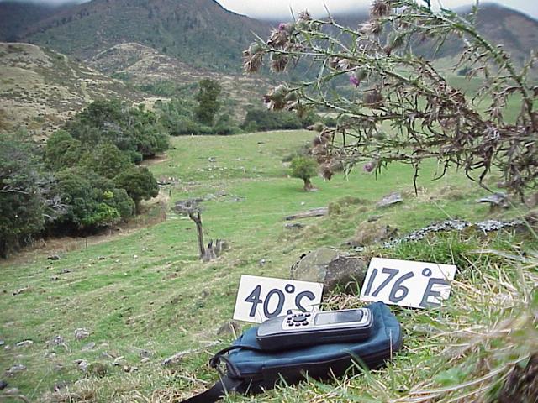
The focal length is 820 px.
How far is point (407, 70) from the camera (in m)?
1.246
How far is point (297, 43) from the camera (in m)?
1.230
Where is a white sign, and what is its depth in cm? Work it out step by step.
Pixel: (407, 283)
Edges: (364, 282), (450, 283)
Apparent size = sqrt((450 - 364)**2 + (283 - 282)**2) = 86 px
Actual size ~ 12.1 cm
Distance from the camera = focal length * actual size / apparent size = 820 * 12.1 / 86 = 115.4 cm
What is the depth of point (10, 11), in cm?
160.1
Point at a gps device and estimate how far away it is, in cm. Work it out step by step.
Pixel: (314, 328)
Edges: (256, 336), (371, 321)
Apparent size = sqrt((371 - 256)**2 + (336 - 321)**2) = 116 px
Actual size ~ 14.7 cm
Distance from the camera = focal length * actual size / apparent size = 820 * 14.7 / 116 = 103.9 cm
